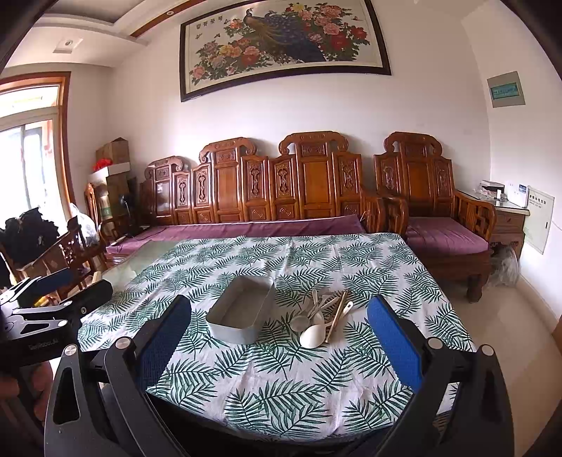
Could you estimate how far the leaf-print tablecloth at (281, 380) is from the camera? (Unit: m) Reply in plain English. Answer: Approximately 0.336 meters.
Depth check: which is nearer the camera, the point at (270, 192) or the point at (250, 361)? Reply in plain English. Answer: The point at (250, 361), by the look of it.
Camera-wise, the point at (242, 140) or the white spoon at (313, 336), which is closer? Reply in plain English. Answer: The white spoon at (313, 336) is closer.
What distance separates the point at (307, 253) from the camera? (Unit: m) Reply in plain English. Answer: Somewhere near 0.807 meters.
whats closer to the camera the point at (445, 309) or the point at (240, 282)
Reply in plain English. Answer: The point at (445, 309) sits closer.
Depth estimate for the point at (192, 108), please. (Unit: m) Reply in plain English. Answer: The depth is 1.555 meters.
